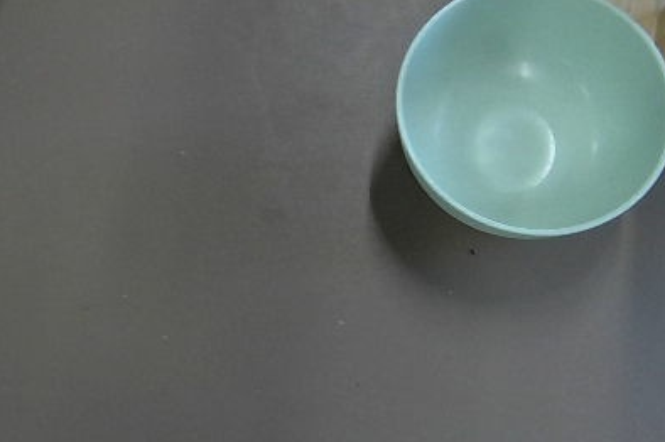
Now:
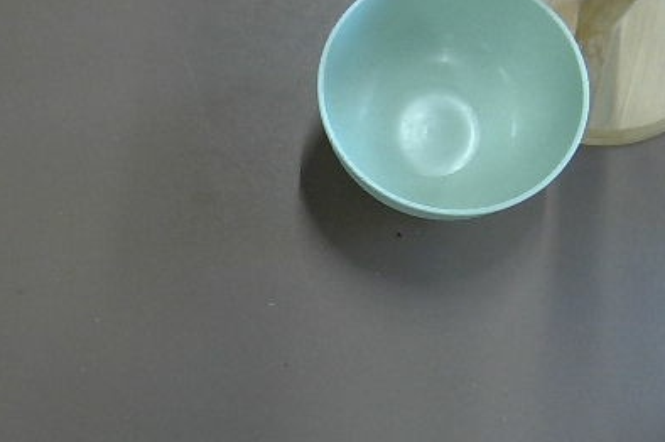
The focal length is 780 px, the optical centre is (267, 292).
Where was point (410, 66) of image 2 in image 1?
[485, 80]
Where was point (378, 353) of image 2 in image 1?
[452, 373]
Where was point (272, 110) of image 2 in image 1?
[341, 124]
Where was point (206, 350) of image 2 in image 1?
[277, 369]
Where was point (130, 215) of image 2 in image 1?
[198, 231]
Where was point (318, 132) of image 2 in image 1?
[389, 146]
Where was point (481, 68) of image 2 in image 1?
[558, 82]
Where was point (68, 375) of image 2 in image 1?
[138, 394]
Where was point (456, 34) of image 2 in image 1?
[533, 48]
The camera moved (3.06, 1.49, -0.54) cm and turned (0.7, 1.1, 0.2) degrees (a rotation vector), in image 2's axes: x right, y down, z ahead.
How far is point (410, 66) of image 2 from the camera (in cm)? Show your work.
In image 1: (485, 80)
Lens distortion: small
With the camera's turn undone = (485, 80) rotated by (-0.7, -1.1, -0.2) degrees = (468, 91)
Shift in x = 468 - 410 = 58 px
Pixels from centre = 468 - 267 = 201 px
Depth = (focal length · move right - pixels from centre · move ahead) / shift = (780 · 3.06 - 201 · (-0.54)) / 58 = (2386.8 - (-108.54)) / 58 = 2495.34 / 58 = 43.0 cm
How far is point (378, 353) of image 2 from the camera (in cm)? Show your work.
In image 1: (452, 373)
Lens distortion: small
With the camera's turn undone = (452, 373) rotated by (-0.7, -1.1, -0.2) degrees = (437, 382)
Shift in x = 437 - 378 = 59 px
Pixels from centre = 437 - 267 = 170 px
Depth = (focal length · move right - pixels from centre · move ahead) / shift = (780 · 3.06 - 170 · (-0.54)) / 59 = (2386.8 - (-91.8)) / 59 = 2478.6 / 59 = 42.0 cm
